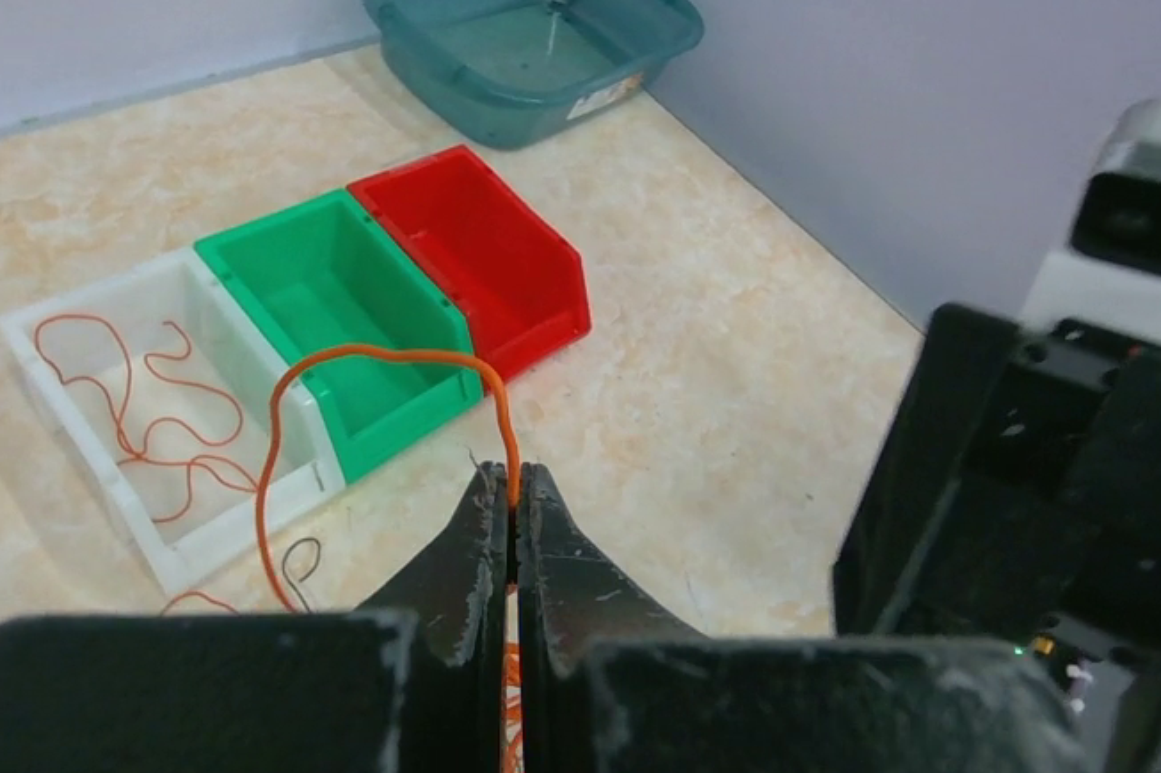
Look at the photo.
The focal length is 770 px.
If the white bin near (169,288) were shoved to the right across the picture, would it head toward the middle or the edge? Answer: the middle
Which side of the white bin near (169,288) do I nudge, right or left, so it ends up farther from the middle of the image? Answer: right
